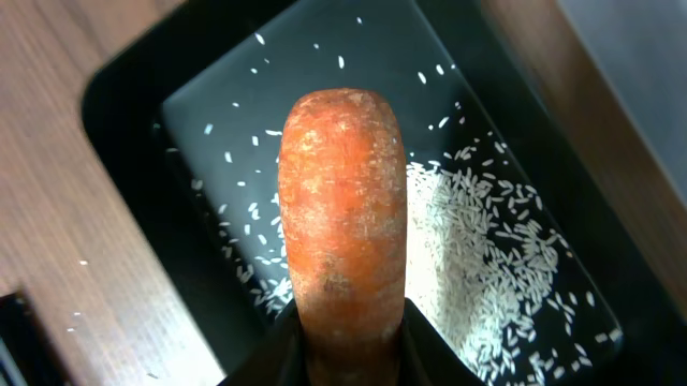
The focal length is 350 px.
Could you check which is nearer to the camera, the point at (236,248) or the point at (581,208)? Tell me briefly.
Should be the point at (581,208).
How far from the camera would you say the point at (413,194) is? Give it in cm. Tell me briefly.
Somewhere near 18.7 centimetres.
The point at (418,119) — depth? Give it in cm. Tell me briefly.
Roughly 18.5 centimetres.
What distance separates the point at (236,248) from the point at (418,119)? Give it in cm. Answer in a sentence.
The distance is about 12.7 centimetres.
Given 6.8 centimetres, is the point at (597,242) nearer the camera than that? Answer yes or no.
No
